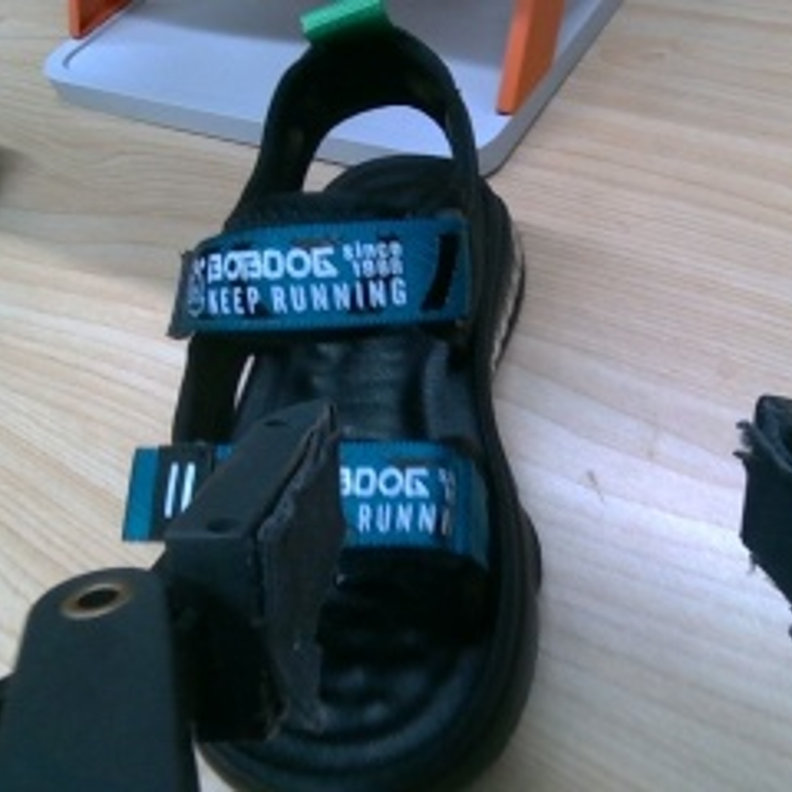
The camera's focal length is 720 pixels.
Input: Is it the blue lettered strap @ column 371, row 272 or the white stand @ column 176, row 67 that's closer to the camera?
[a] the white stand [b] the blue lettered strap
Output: b
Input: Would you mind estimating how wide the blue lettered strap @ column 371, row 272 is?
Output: 0.7 in.
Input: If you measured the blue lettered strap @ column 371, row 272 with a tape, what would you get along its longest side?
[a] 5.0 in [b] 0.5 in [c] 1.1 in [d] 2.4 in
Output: d
